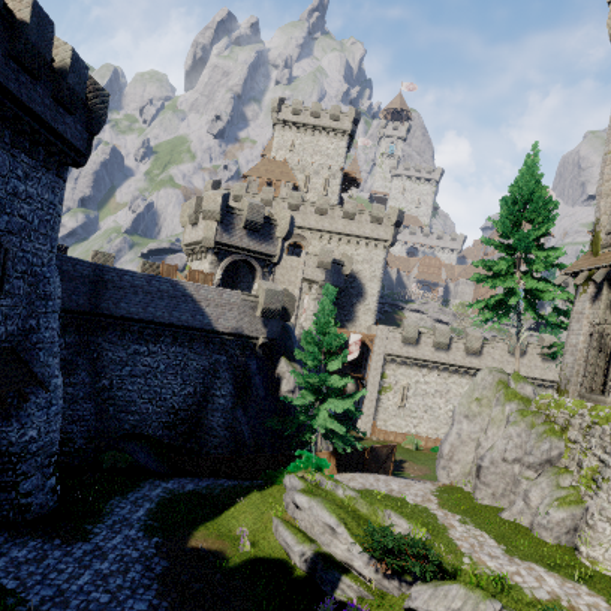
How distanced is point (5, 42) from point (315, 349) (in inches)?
728

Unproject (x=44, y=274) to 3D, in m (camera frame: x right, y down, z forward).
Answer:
(-10.23, -1.14, 18.15)

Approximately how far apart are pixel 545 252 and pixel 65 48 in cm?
2514

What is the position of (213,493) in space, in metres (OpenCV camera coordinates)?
(-4.47, 9.09, 22.07)

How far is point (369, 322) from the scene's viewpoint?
5301cm

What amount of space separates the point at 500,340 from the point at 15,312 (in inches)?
1645

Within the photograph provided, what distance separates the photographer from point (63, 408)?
77.1ft

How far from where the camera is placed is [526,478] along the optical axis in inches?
786

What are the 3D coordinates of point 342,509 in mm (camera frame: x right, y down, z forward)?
(1266, 7345, 16663)

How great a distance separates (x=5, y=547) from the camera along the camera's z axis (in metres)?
14.7

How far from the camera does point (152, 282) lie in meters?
26.4

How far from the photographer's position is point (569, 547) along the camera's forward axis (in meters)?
17.2

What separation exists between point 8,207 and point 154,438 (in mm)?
16029

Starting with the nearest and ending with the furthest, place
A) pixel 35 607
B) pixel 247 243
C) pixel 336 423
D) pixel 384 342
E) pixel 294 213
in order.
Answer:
1. pixel 35 607
2. pixel 336 423
3. pixel 247 243
4. pixel 384 342
5. pixel 294 213

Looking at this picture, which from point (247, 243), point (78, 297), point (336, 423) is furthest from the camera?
point (247, 243)

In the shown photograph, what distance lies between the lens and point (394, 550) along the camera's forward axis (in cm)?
1446

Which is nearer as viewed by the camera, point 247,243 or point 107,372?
point 107,372

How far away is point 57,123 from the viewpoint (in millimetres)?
17122

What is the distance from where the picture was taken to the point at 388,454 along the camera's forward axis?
29780mm

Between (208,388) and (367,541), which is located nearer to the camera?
(367,541)

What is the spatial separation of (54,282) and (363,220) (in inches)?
1530

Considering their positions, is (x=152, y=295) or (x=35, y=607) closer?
(x=35, y=607)

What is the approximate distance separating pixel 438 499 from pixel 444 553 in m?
6.75
